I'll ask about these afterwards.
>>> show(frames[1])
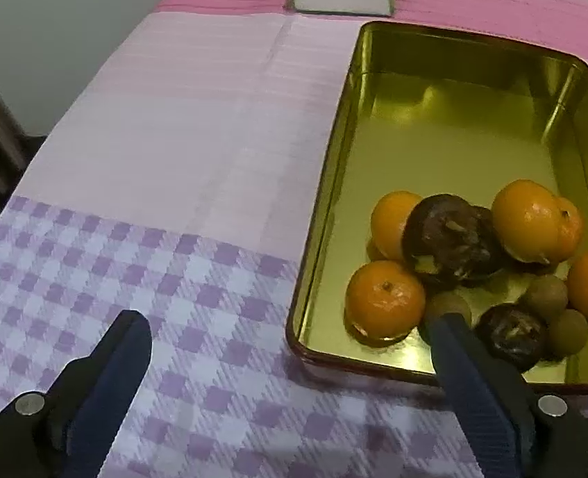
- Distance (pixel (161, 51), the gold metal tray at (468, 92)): 27.0 cm.
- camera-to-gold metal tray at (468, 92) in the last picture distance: 29.2 cm.
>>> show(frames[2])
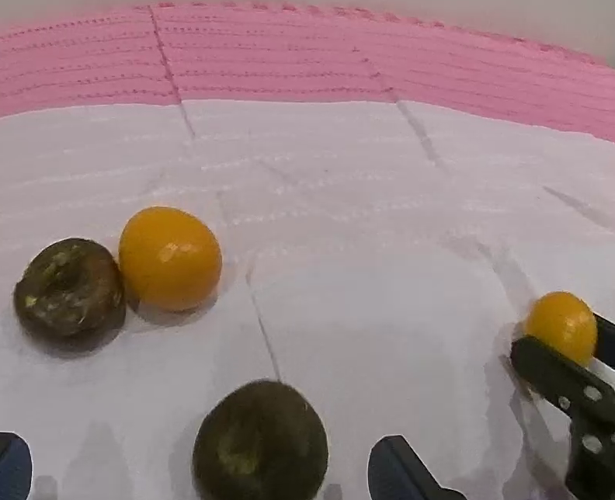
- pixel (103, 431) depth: 14.1 cm.
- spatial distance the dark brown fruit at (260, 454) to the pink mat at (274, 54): 27.3 cm.
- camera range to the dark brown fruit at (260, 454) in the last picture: 12.8 cm.
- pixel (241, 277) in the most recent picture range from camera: 19.4 cm.
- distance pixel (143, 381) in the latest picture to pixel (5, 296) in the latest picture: 6.8 cm.
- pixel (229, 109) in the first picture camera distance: 30.3 cm.
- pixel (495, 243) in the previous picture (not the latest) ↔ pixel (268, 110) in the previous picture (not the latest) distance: 18.5 cm.
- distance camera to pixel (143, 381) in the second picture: 15.6 cm.
